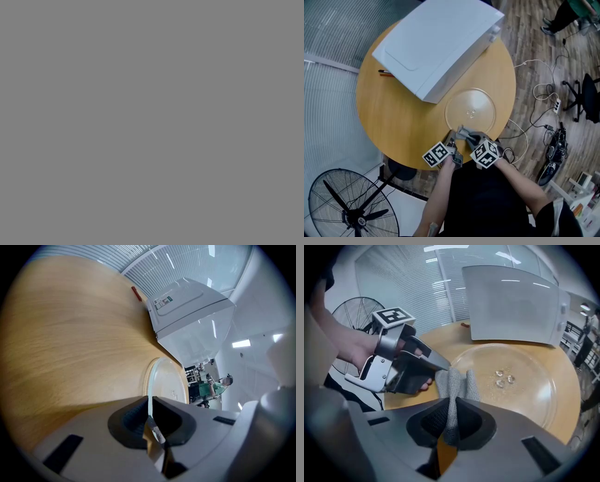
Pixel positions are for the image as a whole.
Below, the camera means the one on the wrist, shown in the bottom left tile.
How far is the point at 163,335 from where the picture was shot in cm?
18.0

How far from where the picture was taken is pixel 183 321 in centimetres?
15.2

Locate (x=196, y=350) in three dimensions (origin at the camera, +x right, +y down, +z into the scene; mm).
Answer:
(219, -59, 279)

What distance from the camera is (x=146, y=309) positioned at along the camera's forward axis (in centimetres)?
29.7

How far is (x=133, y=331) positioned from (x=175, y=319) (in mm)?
119

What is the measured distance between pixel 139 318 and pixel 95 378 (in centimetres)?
21.2

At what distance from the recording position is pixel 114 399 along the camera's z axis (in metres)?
0.076

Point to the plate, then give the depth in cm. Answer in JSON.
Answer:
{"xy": [170, 384], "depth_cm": 19.4}

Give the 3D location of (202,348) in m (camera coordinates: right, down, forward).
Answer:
(0.235, -0.069, 0.259)

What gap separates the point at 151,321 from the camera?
27.8 cm

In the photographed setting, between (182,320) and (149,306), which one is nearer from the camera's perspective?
(182,320)

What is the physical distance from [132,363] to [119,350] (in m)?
0.032

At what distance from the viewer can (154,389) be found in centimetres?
13.9

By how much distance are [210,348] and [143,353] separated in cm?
33.6

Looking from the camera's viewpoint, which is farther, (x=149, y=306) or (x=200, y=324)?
(x=149, y=306)

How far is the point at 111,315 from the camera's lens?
0.114 m

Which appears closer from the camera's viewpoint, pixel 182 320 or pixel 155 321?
pixel 182 320

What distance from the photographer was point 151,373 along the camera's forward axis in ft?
0.493
